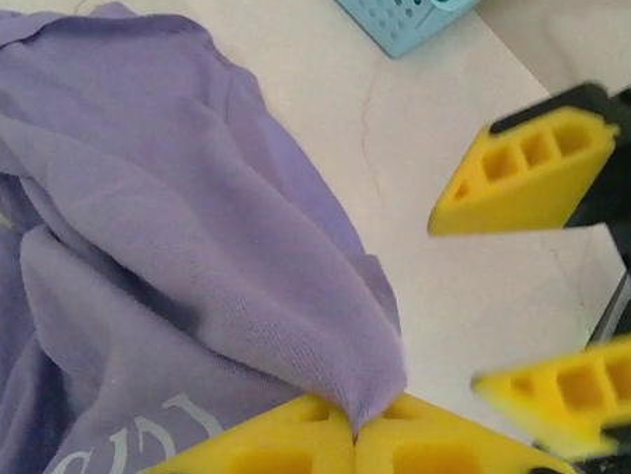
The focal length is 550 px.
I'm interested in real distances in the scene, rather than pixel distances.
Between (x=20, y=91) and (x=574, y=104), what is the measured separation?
323mm

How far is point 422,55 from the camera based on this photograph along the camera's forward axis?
56.5 centimetres

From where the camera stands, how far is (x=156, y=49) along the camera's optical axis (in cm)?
41.3

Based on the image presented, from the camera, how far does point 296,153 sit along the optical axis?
418mm

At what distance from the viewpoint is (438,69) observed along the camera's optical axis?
56.6 cm

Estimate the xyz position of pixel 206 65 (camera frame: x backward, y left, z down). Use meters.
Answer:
(-0.423, 0.083, -0.132)

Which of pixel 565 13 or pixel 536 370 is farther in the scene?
pixel 565 13

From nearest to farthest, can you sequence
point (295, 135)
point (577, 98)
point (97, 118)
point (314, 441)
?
point (314, 441) → point (577, 98) → point (97, 118) → point (295, 135)

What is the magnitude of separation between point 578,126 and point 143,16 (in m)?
0.344

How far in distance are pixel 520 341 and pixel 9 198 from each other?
389mm

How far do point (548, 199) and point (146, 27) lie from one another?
0.341 m

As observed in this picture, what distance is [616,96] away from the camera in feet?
0.550

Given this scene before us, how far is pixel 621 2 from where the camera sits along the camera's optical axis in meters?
0.580

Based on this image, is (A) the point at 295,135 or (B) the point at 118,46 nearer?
(B) the point at 118,46

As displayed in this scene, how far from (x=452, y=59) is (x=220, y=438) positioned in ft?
1.894

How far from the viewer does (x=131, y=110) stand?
1.257ft

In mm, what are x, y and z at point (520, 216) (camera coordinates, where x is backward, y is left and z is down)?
(-192, -73, -7)

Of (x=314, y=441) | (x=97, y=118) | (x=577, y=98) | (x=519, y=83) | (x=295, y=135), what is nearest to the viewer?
(x=314, y=441)

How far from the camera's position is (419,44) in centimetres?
57.2

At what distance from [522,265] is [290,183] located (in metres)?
0.236

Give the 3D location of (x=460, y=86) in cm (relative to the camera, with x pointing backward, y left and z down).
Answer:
(-57.1, -15.4, -16.0)

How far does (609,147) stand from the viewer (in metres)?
0.162

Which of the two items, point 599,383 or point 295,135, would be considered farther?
point 295,135
